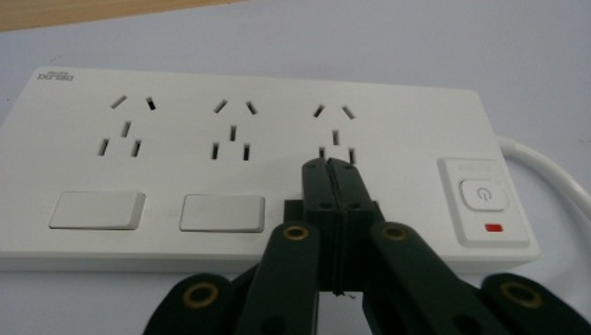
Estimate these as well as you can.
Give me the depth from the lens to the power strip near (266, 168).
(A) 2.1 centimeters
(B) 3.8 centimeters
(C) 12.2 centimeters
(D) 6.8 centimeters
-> C
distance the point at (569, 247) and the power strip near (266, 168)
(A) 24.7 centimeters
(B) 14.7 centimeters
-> B
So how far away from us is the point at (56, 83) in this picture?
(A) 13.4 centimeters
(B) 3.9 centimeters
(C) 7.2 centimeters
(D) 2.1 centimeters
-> A
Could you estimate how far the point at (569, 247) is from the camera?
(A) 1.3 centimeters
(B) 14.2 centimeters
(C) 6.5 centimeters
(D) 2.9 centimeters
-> B
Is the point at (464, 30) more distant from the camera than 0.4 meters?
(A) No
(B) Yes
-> A
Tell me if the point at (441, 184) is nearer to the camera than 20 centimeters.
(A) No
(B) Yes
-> B
